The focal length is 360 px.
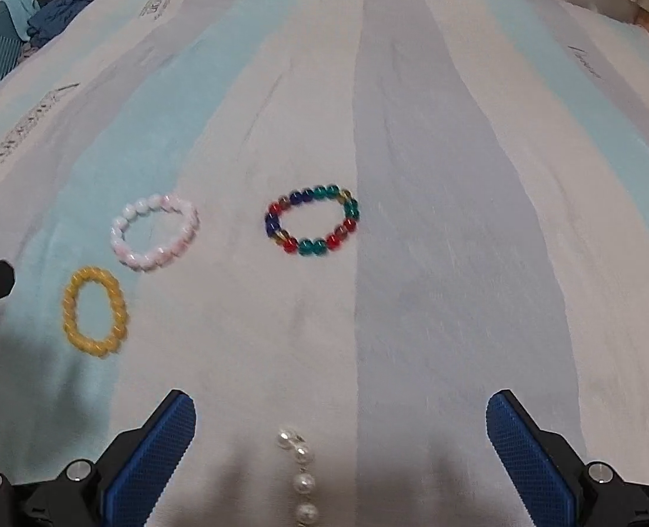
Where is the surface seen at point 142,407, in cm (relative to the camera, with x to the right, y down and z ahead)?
(-10.9, 8.2, 18.2)

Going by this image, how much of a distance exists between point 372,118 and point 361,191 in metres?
0.111

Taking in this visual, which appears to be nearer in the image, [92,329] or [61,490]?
[61,490]

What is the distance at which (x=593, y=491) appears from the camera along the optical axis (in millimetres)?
50

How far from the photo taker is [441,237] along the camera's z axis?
24.7 cm

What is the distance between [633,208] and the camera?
0.907ft

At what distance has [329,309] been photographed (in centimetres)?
21.6

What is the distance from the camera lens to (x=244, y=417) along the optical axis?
18.0cm

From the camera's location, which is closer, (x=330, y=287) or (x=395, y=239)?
(x=330, y=287)

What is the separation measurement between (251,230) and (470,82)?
0.359 metres

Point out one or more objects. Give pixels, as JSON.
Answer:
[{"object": "multicoloured bracelet", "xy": [312, 221]}]

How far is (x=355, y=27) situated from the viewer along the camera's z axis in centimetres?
52.3

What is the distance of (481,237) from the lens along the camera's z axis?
0.248 meters

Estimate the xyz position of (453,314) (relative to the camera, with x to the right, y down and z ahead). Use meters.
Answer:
(0.080, 0.031, 0.213)

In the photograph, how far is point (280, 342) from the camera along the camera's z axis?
205 millimetres

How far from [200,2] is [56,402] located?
88.6 cm

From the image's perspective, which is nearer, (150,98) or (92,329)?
(92,329)

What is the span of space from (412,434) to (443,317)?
0.246 ft
